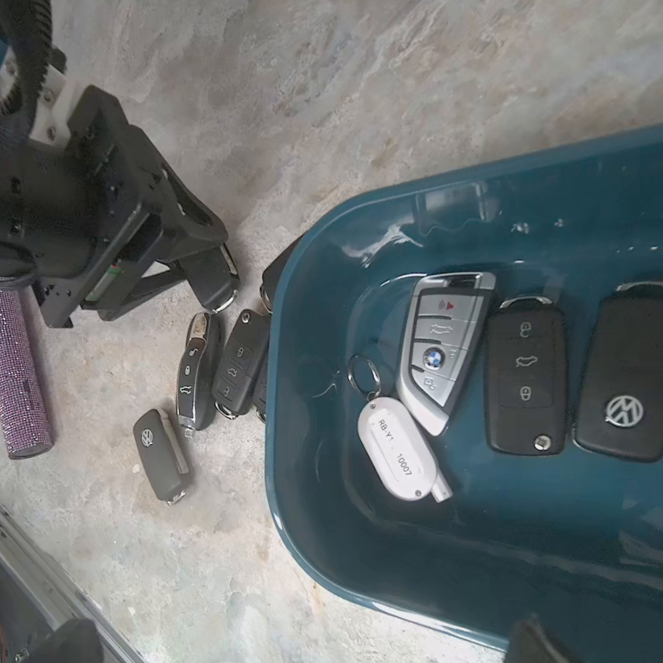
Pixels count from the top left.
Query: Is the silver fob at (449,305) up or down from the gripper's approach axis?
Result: up
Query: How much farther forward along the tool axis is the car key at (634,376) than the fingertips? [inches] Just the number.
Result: 4
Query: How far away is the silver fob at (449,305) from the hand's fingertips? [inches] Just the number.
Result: 7
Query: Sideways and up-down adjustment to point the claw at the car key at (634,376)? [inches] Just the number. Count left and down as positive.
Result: (-5, -1)
